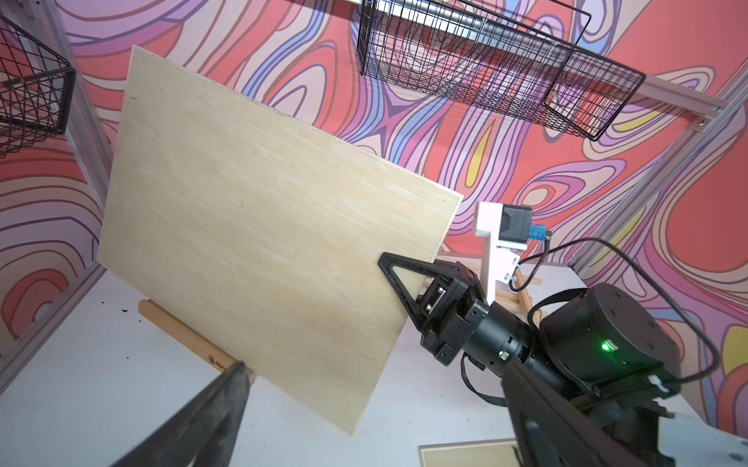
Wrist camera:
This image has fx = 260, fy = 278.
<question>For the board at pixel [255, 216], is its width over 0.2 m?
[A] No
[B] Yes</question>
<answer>[B]</answer>
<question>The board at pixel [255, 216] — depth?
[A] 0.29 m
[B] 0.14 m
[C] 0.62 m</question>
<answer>[A]</answer>
